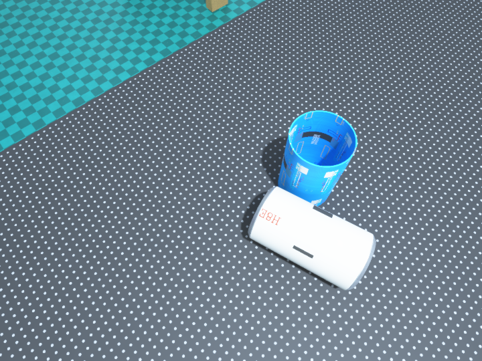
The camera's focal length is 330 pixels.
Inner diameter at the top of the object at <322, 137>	6.6 centimeters
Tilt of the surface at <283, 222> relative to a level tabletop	20 degrees
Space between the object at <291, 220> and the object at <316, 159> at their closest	0.5 centimeters
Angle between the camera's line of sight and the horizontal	63 degrees
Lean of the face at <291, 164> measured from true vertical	0 degrees
